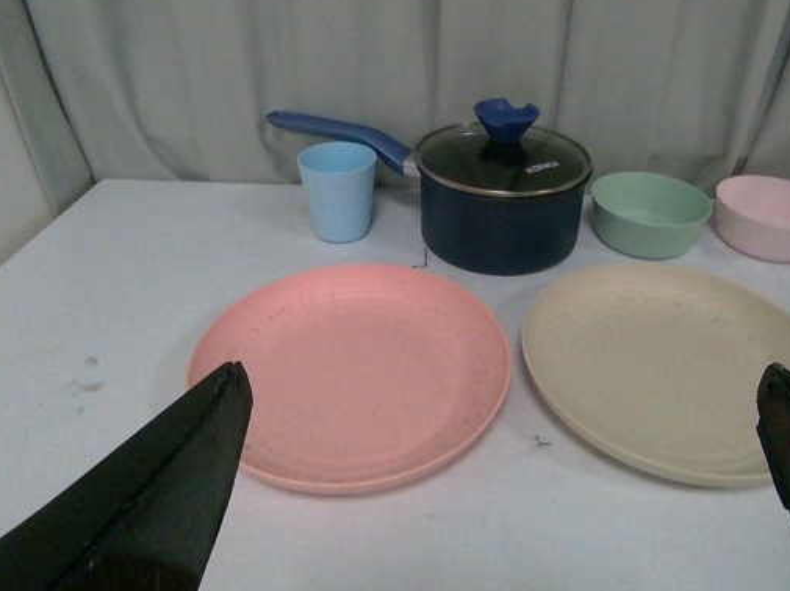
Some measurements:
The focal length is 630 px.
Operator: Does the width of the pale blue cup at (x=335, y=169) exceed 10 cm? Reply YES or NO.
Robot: NO
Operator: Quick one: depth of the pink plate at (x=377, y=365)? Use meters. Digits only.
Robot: 0.469
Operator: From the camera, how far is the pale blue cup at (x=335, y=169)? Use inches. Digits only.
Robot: 25.0
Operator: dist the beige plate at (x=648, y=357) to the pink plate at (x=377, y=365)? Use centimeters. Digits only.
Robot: 20.8
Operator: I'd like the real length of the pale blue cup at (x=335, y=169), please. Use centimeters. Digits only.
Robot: 10.2
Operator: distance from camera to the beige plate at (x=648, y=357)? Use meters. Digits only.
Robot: 0.480
